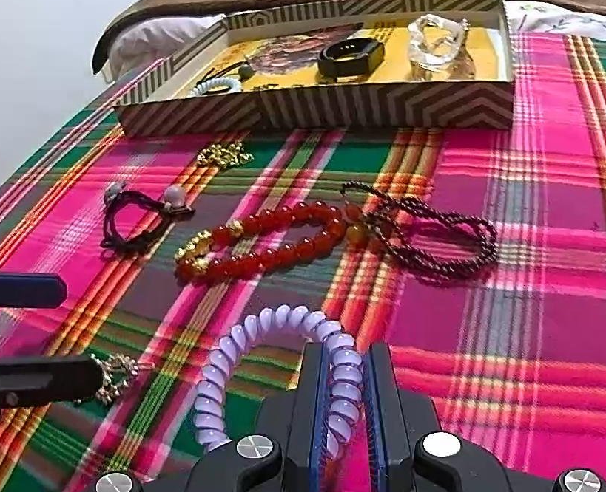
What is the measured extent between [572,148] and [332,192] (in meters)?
0.151

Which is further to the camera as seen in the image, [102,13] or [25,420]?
[102,13]

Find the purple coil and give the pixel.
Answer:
(270,338)

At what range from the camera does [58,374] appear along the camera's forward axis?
14.8 centimetres

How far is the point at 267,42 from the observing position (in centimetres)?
48.8

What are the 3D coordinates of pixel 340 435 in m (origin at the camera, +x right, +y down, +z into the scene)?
(0.009, 0.050, 0.113)

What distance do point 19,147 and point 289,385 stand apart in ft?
4.969

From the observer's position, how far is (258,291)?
216mm

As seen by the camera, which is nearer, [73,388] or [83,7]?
[73,388]

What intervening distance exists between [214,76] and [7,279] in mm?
299

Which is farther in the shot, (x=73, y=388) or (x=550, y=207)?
(x=550, y=207)

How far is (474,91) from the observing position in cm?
25.5

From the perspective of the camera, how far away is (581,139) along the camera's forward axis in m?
0.244

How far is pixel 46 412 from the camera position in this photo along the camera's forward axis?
189 mm

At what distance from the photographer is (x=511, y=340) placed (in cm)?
16.4

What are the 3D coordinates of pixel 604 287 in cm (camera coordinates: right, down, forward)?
(13.1, 1.9, 16.7)

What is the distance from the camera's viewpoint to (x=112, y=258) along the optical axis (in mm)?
264

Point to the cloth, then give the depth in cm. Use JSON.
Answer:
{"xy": [567, 264], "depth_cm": 18.2}

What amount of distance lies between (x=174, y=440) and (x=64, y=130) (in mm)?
423
